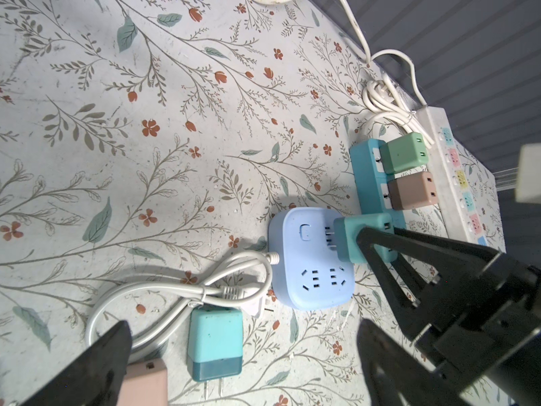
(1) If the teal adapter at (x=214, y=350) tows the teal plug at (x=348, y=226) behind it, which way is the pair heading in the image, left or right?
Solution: left
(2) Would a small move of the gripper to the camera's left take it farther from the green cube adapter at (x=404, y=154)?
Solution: yes
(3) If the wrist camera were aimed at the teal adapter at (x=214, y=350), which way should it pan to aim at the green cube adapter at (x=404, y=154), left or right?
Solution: right
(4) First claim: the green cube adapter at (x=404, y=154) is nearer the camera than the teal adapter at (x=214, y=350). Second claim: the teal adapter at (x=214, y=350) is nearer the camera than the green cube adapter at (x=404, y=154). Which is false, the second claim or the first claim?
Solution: the first claim
